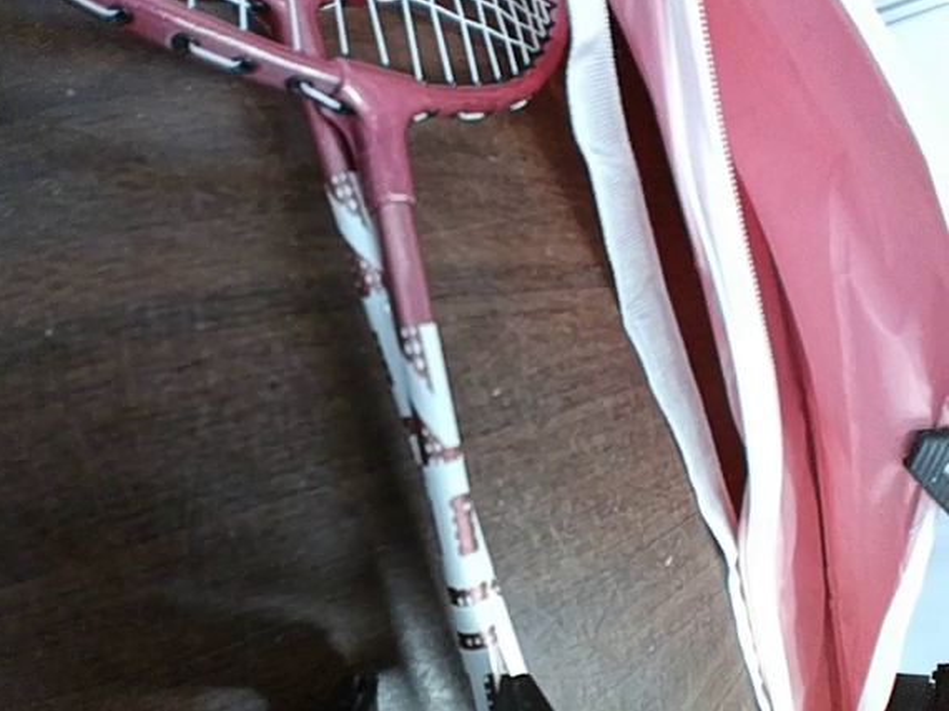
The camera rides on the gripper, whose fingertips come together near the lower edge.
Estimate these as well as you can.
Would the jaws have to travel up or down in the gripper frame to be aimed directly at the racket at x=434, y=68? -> up
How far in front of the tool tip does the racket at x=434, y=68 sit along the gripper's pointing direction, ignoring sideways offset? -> 8.6 cm
